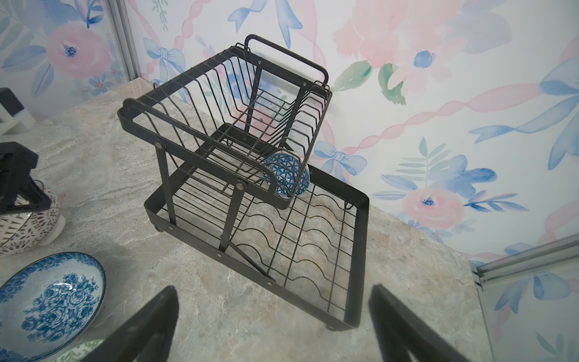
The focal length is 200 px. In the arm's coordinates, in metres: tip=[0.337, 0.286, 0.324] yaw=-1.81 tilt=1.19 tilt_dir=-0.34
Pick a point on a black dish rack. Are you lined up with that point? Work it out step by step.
Black dish rack: at (290, 240)
Spot straight below the gripper: (221, 347)
Gap right in the picture ~ 0.114 m
Gap up in the picture ~ 0.169 m
Picture right, in the arm's axes = (cos(yaw), sin(yaw)) = (cos(-1.81), sin(-1.81)) = (-0.237, -0.972)
Picture up, in the arm's axes = (-sin(yaw), cos(yaw)) = (0.972, -0.237)
Move = gap right * picture right + gap up * picture up = 0.114 * (-0.237, -0.972) + 0.169 * (0.972, -0.237) = (0.137, -0.151) m
Goal = tip + move = (0.337, 0.286) + (0.137, -0.151) = (0.474, 0.135) m
Distance to move = sqrt(0.137**2 + (-0.151)**2) = 0.204 m
Lined up (within 0.02 m)? 0.204 >= 0.02, so no
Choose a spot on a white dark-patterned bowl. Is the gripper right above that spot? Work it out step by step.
White dark-patterned bowl: at (51, 298)
Spot straight below the gripper: (221, 347)
Gap right in the picture ~ -0.251 m
Gap up in the picture ~ 0.048 m
Picture right, in the arm's axes = (cos(yaw), sin(yaw)) = (cos(-1.81), sin(-1.81)) = (-0.237, -0.972)
Picture up, in the arm's axes = (-sin(yaw), cos(yaw)) = (0.972, -0.237)
Move = gap right * picture right + gap up * picture up = -0.251 * (-0.237, -0.972) + 0.048 * (0.972, -0.237) = (0.106, 0.233) m
Goal = tip + move = (0.337, 0.286) + (0.106, 0.233) = (0.443, 0.519) m
Distance to move = sqrt(0.106**2 + 0.233**2) = 0.256 m
Lined up (within 0.02 m)? 0.256 >= 0.02, so no
